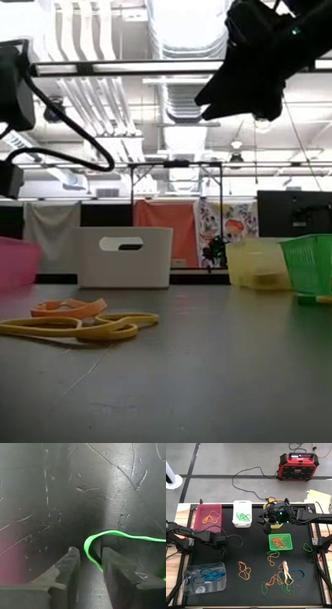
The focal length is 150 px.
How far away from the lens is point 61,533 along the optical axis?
0.103 m

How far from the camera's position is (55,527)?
0.337ft

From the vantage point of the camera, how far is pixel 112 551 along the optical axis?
0.322 ft

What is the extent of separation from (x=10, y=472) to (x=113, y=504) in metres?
0.071

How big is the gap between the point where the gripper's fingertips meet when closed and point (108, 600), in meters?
0.039

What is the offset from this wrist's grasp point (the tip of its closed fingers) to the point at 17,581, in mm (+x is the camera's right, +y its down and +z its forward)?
(-56, 22, 1)

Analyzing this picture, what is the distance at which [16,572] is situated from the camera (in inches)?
4.32

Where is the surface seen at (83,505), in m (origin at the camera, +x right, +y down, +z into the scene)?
(0.000, -0.013, 0.100)

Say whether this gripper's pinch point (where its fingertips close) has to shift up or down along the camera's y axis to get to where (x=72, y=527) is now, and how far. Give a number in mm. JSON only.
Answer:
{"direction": "up", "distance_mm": 19}

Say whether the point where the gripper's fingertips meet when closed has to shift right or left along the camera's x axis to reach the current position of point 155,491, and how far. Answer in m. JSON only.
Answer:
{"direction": "right", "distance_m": 0.040}

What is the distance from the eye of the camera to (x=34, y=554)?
0.350ft

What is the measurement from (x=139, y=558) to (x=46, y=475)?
0.277 ft

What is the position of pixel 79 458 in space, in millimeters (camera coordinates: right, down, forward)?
(-2, -43, 95)

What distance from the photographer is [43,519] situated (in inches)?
4.02

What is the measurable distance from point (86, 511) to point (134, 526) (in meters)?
0.034

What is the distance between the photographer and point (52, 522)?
102mm

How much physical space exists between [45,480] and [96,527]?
0.046 metres

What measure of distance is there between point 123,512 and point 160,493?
1.00 inches

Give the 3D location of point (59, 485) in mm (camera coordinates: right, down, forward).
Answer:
(-16, -27, 98)

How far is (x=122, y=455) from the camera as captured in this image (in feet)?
0.307

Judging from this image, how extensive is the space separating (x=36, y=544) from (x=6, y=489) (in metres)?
0.043

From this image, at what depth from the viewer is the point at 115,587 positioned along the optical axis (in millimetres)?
79
